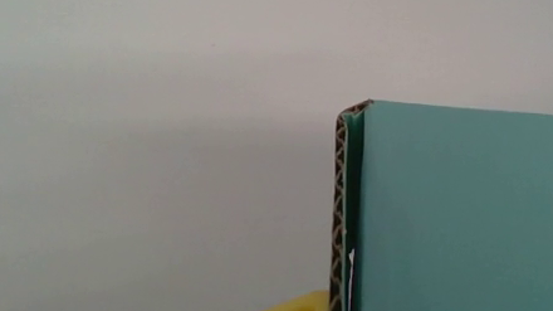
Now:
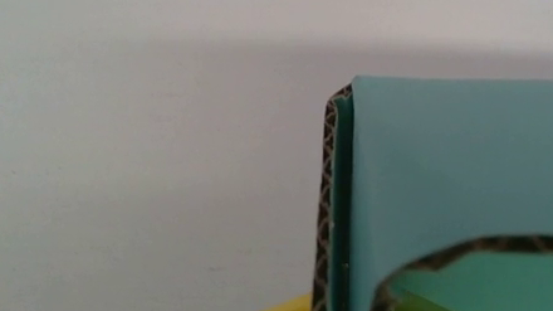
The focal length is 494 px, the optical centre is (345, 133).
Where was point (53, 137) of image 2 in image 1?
[41, 207]
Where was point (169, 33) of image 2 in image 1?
[151, 86]
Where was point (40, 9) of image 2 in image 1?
[12, 77]
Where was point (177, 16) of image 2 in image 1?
[158, 69]
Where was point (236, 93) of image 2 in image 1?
[231, 137]
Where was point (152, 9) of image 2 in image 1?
[131, 64]
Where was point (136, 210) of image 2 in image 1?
[143, 272]
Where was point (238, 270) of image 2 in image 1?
out of view
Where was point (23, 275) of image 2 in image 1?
out of view
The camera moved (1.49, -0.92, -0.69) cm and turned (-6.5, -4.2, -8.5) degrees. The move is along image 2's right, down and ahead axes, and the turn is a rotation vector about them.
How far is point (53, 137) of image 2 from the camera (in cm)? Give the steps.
Same point in image 1: (41, 207)
Lens distortion: small
Corrected for the turn = (41, 207) rotated by (6.5, 4.2, 8.5) degrees = (87, 108)
Shift in x = 87 - 53 = 34 px
Pixels from centre = 87 - 345 = -258 px
Depth = (focal length * move right - pixels from centre * move ahead) / shift = (494 * 1.49 - (-258) * (-0.69)) / 34 = (736.06 - 178.02) / 34 = 558.04 / 34 = 16.4 cm
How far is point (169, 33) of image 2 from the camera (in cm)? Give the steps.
Same point in image 1: (151, 86)
Lens distortion: small
Corrected for the turn = (151, 86) rotated by (6.5, 4.2, 8.5) degrees = (201, 5)
Shift in x = 201 - 169 = 32 px
Pixels from centre = 201 - 345 = -144 px
Depth = (focal length * move right - pixels from centre * move ahead) / shift = (494 * 1.49 - (-144) * (-0.69)) / 32 = (736.06 - 99.36) / 32 = 636.7 / 32 = 19.9 cm
